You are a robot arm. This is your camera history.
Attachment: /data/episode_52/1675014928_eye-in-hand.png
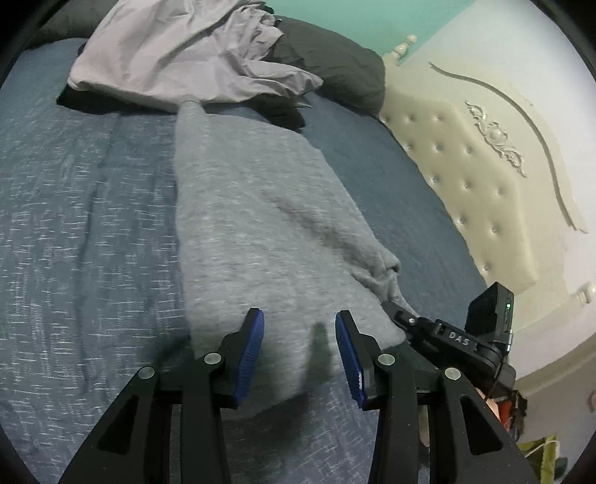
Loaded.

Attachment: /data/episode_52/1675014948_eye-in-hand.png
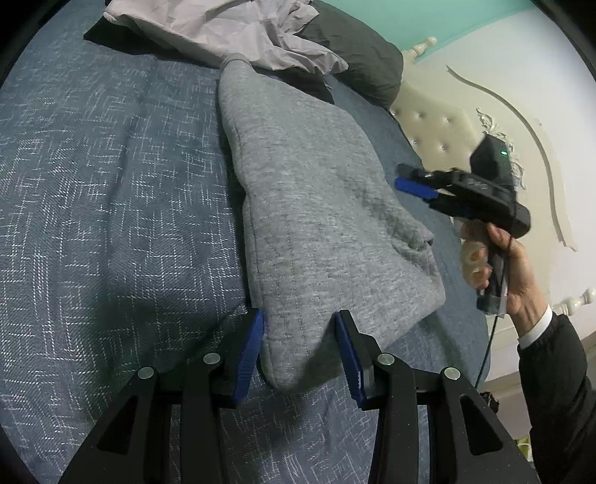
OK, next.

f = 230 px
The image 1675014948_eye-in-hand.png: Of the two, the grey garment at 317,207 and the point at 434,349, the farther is the point at 434,349.
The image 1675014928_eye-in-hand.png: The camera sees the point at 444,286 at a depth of 42 centimetres.
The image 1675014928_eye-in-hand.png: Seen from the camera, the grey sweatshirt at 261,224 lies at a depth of 17 centimetres.
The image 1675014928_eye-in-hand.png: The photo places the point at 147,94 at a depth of 19 centimetres.
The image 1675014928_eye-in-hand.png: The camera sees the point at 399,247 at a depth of 40 centimetres.
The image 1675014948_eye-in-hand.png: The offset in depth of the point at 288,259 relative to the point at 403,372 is 6 centimetres.
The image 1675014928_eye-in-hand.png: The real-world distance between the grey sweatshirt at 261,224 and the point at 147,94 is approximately 24 centimetres.
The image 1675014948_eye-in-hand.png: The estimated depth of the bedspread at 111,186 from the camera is 10 centimetres.
